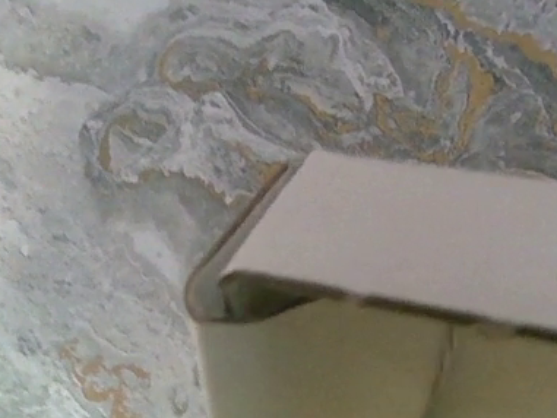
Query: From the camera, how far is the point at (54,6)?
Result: That's 6.2 inches.
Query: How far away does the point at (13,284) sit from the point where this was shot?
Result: Depth: 6.4 inches.
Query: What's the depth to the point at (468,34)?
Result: It's roughly 4.8 inches from the lens.
